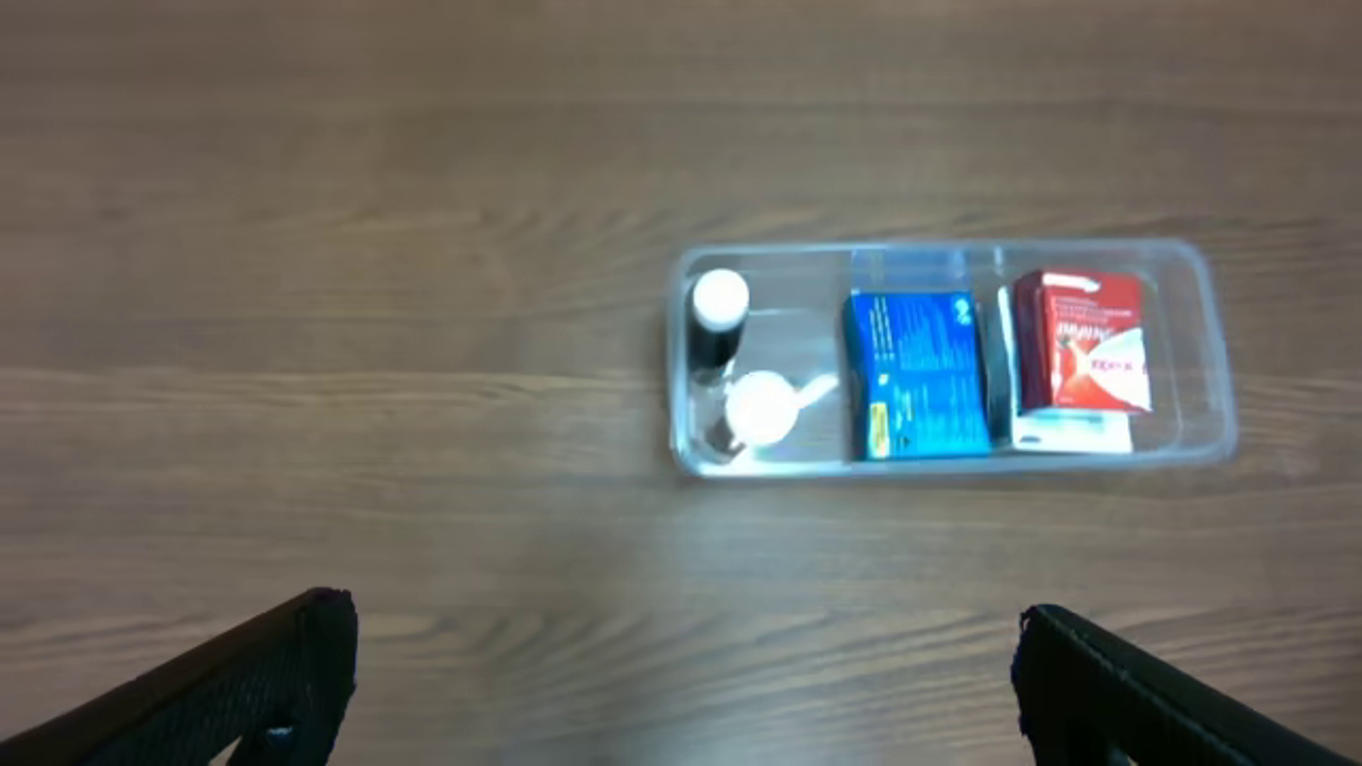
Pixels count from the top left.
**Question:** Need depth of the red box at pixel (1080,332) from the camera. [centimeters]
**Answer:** The red box at pixel (1080,332) sits about 41.5 cm away.

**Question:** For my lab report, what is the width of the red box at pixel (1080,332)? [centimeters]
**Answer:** Something like 7.5 cm.

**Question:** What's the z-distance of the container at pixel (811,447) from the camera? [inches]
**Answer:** I'd say 18.7 in.

